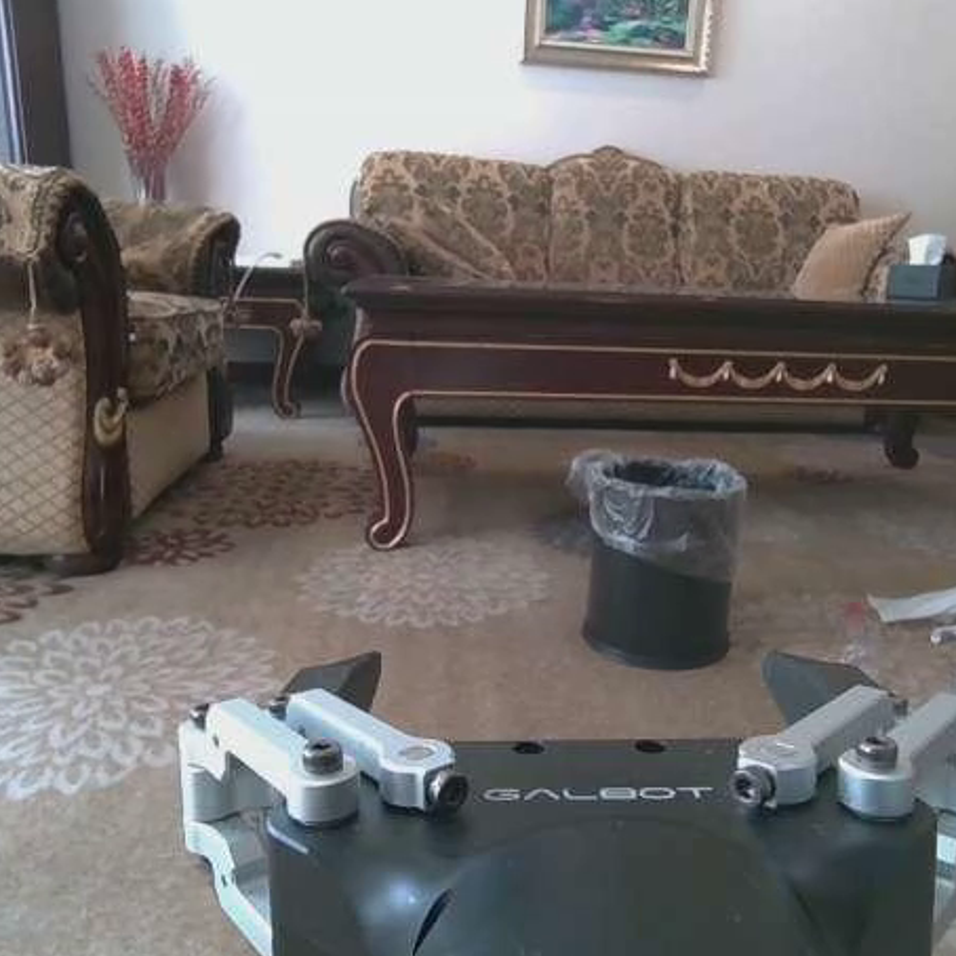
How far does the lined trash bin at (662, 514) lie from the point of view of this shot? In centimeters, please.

113

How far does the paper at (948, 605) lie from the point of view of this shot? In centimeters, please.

135

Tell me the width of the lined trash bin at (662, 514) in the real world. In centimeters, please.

20

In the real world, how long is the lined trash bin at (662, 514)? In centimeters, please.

33

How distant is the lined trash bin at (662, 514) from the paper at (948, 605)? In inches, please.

23

